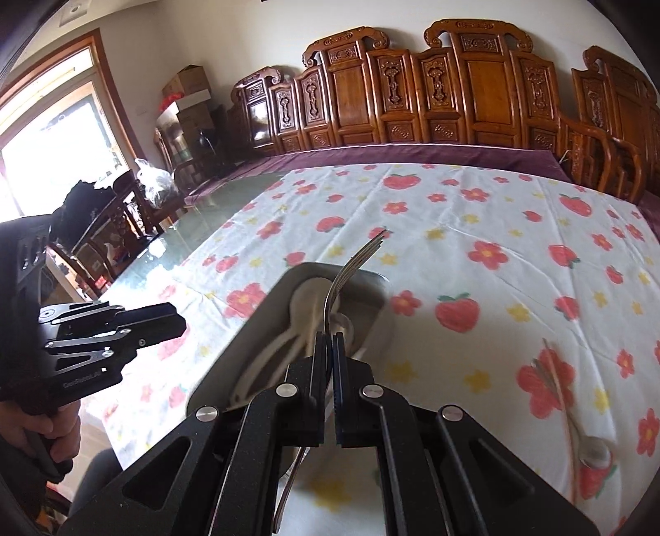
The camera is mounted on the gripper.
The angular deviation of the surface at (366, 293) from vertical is 3 degrees.
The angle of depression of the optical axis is 39 degrees.
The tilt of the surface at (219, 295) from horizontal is 0 degrees.
